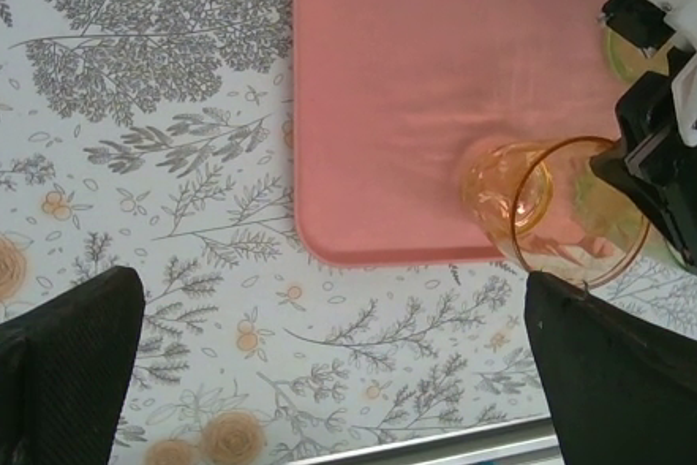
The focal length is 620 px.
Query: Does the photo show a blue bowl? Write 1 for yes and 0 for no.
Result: 0
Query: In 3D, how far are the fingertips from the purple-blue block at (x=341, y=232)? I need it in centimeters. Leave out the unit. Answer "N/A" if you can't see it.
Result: N/A
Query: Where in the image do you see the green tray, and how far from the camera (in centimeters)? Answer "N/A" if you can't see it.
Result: N/A
